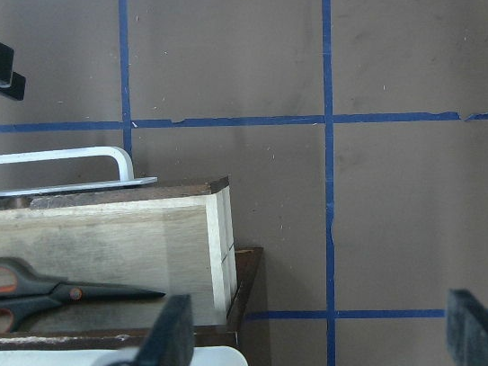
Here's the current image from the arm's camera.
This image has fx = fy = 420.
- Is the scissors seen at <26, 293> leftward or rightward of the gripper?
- left
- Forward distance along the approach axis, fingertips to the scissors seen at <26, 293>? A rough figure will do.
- 9 inches
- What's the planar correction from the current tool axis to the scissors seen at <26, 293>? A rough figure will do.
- left by 10 inches; down by 4 inches
